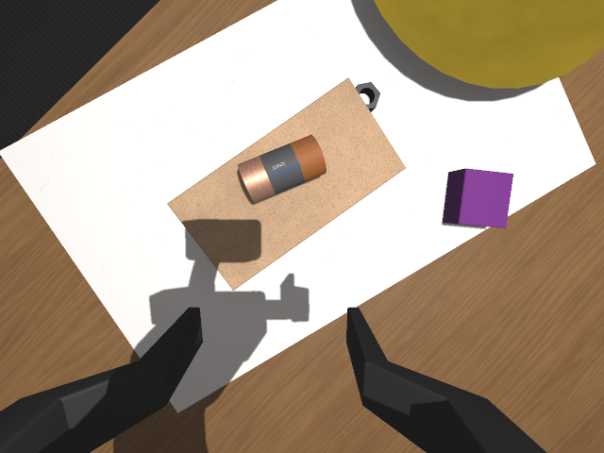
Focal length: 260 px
What's the distance from my viewpoint to the block at pixel (478, 197)? [cm]
Answer: 19.9
What's the distance from my viewpoint to the battery at pixel (282, 168)? [cm]
Answer: 15.2
What's the distance from my viewpoint to the point at (132, 268)? [cm]
Answer: 20.3
What's the distance from my viewpoint to the nut at pixel (370, 93)? [cm]
Answer: 20.4
What's the distance from my viewpoint to the box at pixel (299, 209)? [cm]
Answer: 18.0
What's the distance from my viewpoint to the point at (88, 324)? [cm]
Answer: 20.4
Tell me the distance from the viewpoint to the point at (182, 49). [cm]
Answer: 19.6
The point at (442, 115) is how far from the camera? [cm]
Answer: 21.5
